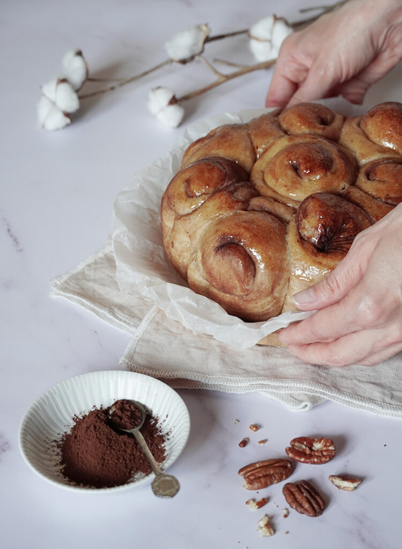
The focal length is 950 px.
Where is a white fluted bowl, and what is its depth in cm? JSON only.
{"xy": [97, 396], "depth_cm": 70.7}
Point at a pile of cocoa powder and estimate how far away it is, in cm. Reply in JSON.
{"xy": [108, 447], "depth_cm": 66.7}
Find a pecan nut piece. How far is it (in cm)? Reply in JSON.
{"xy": [265, 473], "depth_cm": 66.5}
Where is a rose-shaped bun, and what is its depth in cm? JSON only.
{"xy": [320, 238], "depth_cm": 71.9}
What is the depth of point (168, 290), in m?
0.76
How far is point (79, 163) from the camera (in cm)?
99.9
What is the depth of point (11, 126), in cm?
105.1
